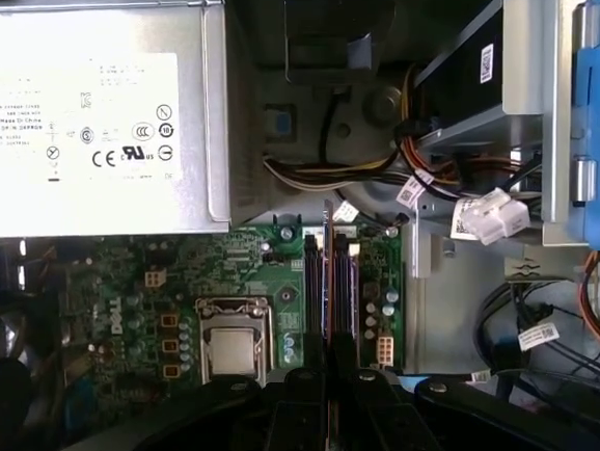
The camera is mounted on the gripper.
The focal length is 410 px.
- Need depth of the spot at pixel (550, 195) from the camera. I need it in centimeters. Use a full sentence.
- In this image, the depth of the spot at pixel (550, 195) is roughly 13.3 cm.
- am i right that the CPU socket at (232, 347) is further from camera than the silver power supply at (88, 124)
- Yes
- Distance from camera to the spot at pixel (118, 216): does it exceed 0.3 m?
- No
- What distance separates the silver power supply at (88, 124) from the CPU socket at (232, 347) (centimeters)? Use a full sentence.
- Taking depth into account, the silver power supply at (88, 124) and the CPU socket at (232, 347) are 19.2 cm apart.
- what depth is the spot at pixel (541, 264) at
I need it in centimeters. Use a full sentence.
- The distance between the lens and the spot at pixel (541, 264) is 24.1 cm.
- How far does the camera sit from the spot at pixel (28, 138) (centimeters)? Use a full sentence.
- From the lens, the spot at pixel (28, 138) is about 13.8 cm away.
